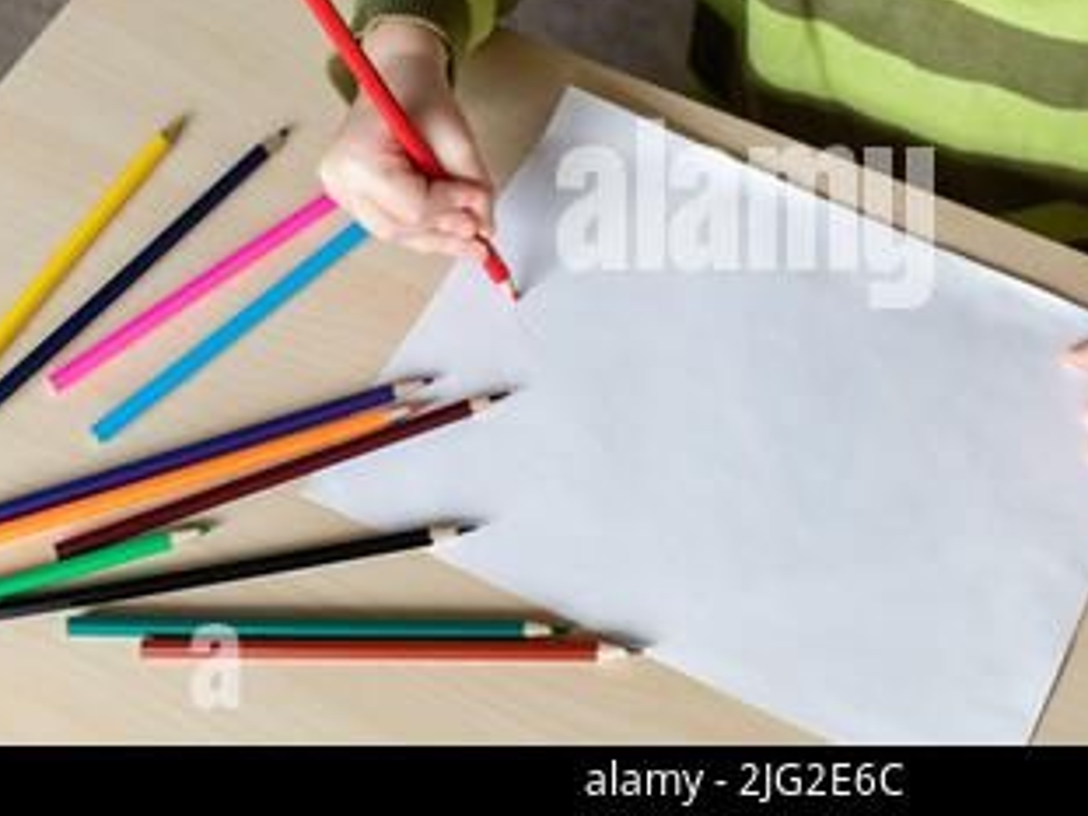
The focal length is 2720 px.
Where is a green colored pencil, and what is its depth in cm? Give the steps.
Location: (302, 628)
Opposite edges: (68, 625), (554, 632)
Size in the image = sqrt((554 - 68)**2 + (632 - 625)**2) = 486 px
Physical size ~ 16.8 cm
Depth = focal length * physical size / size in the image = 2720 * 16.8 / 486 = 94.0 cm
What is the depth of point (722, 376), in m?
1.00
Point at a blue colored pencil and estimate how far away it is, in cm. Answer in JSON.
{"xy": [124, 278], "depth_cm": 102.2}
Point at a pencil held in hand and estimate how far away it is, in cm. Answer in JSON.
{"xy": [390, 110], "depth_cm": 98.5}
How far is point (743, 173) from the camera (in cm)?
105.4
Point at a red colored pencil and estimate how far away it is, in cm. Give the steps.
Location: (383, 649)
Opposite edges: (141, 649), (627, 653)
Size in the image = sqrt((627 - 141)**2 + (653 - 649)**2) = 486 px
Physical size ~ 16.7 cm
Depth = focal length * physical size / size in the image = 2720 * 16.7 / 486 = 93.5 cm
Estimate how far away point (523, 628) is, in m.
0.94
